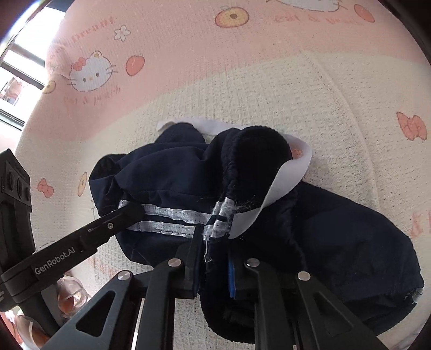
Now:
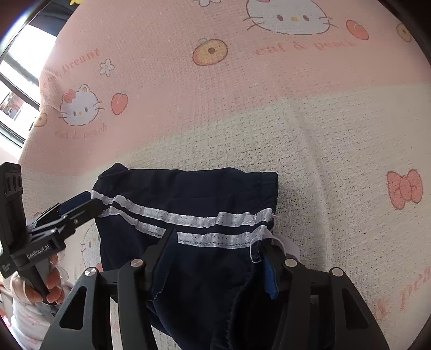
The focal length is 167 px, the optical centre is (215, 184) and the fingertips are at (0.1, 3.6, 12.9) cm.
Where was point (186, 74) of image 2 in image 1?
[209, 34]
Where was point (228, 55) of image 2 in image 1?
[250, 21]
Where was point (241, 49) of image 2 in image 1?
[261, 16]
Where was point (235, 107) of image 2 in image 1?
[264, 56]
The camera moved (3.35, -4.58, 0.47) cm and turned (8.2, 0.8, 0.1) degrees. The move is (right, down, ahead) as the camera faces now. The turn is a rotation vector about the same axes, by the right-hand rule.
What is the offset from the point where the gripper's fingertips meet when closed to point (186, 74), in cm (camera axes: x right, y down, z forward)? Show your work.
Same point in image 1: (209, 34)
Lens distortion: too large to triangulate
Estimated depth: about 23.3 cm
Right of the camera: about -4.8 cm
Down from the camera: about -18.6 cm
Offset = (right, down, depth) - fingertips = (-4.8, -18.6, 23.3) - (0.1, 3.6, 12.9) = (-4.9, -22.2, 10.4) cm
Between the fingers? no
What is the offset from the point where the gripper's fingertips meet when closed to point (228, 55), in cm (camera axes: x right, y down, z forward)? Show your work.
Same point in image 1: (250, 21)
Lens distortion: too large to triangulate
Estimated depth: about 20.8 cm
Right of the camera: about 2.2 cm
Down from the camera: about -20.7 cm
Offset = (right, down, depth) - fingertips = (2.2, -20.7, 20.8) - (0.1, 3.6, 12.9) = (2.1, -24.3, 7.9) cm
Between the fingers? no
